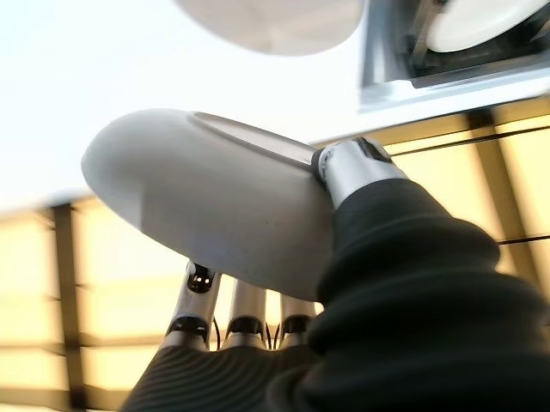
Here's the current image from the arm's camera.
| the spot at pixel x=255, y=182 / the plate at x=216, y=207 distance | 0.017 m |
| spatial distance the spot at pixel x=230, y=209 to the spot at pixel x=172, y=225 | 0.024 m |
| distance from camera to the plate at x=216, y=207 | 0.094 m |
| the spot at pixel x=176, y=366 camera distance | 0.068 m |
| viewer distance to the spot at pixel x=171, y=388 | 0.061 m |
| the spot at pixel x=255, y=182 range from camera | 0.095 m |
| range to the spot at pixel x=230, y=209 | 0.093 m |
